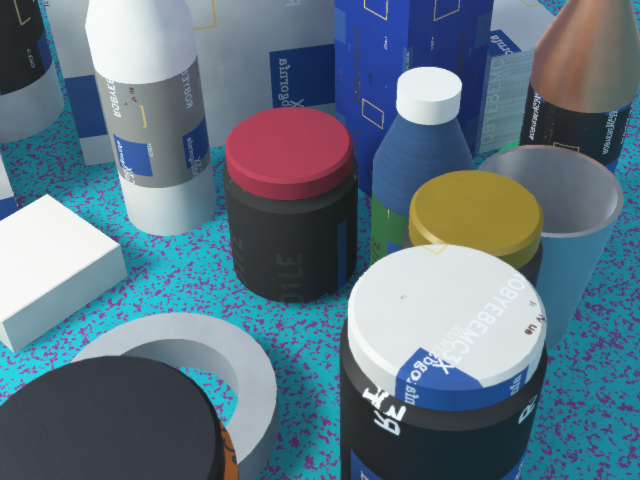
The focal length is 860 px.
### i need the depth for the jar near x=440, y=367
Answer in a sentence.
Along the camera's viewing axis, the jar near x=440, y=367 is 282 mm out.

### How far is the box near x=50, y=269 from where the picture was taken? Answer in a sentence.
From the viewpoint of this photo, the box near x=50, y=269 is 496 mm away.

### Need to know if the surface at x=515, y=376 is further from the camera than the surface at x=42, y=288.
Nope.

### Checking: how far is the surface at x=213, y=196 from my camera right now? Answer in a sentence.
Judging by eye, the surface at x=213, y=196 is 568 mm from the camera.

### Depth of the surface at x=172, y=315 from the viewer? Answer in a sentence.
The photo places the surface at x=172, y=315 at a depth of 473 mm.

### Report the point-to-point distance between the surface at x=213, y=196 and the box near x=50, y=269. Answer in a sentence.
Between the surface at x=213, y=196 and the box near x=50, y=269, the distance is 121 mm.

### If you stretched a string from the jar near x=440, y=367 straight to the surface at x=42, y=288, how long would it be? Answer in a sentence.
Measured point to point, the jar near x=440, y=367 and the surface at x=42, y=288 are 283 mm apart.

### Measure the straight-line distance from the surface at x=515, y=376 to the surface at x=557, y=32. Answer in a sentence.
Measured point to point, the surface at x=515, y=376 and the surface at x=557, y=32 are 237 mm apart.

